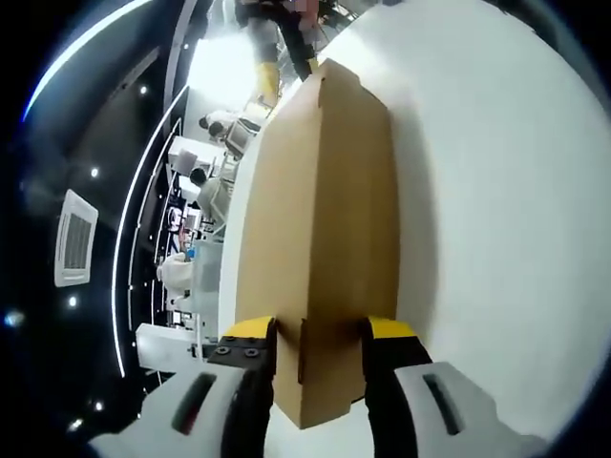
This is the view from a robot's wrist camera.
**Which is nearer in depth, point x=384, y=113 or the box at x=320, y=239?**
the box at x=320, y=239

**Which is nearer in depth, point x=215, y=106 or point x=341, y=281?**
point x=341, y=281

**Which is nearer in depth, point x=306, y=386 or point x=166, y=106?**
point x=306, y=386

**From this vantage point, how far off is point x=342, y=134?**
13 centimeters

